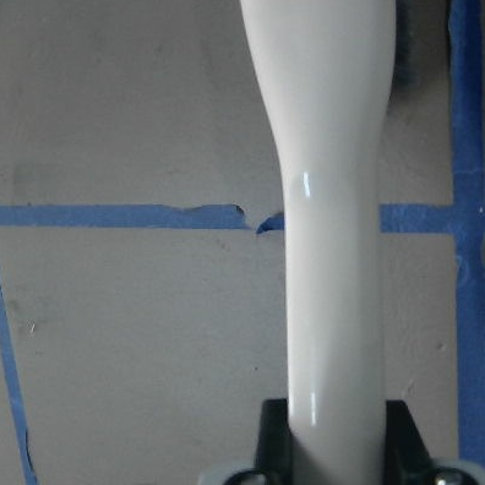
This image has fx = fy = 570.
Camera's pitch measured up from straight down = 34 degrees
